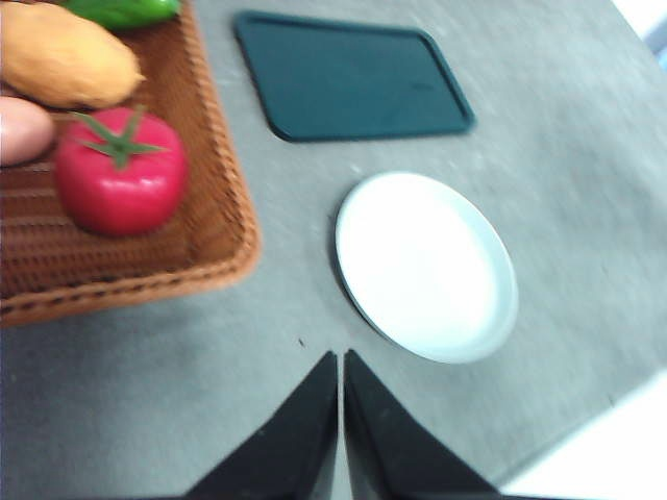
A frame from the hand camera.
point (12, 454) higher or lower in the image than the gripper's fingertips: lower
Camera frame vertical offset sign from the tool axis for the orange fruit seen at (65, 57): up
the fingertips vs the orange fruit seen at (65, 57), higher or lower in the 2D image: lower
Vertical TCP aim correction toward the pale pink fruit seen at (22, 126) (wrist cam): up
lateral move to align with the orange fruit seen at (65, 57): left by 18.4 cm
